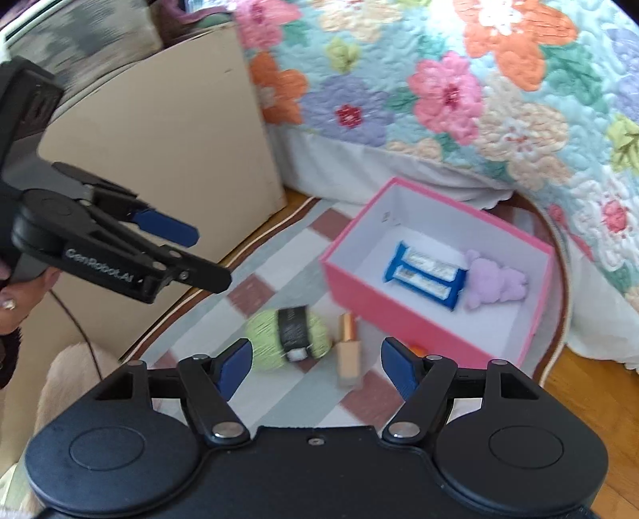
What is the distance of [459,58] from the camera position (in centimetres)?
30.3

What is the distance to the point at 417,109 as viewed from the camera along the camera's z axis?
42.9 centimetres

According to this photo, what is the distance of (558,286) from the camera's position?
34.5cm

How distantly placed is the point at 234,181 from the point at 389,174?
0.926 ft

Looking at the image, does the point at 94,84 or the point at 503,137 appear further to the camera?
the point at 503,137

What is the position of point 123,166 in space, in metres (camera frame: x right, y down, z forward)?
(-0.257, -0.142, 0.321)

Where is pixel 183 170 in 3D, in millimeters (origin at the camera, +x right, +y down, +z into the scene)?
(-198, -154, 400)

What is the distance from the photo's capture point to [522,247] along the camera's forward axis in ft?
1.213

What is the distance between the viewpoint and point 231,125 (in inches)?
16.47

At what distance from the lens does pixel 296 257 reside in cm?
53.5

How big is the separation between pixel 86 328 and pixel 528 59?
0.709m

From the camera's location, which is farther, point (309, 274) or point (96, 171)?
point (309, 274)

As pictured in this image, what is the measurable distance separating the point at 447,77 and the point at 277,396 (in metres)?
0.538

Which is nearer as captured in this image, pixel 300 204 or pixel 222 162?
pixel 222 162

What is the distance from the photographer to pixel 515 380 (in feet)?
0.233

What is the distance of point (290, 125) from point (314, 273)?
28.7 cm

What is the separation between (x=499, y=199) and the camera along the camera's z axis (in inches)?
16.94

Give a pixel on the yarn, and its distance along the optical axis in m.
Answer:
[288, 335], 0.377 m

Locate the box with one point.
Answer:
(399, 319)
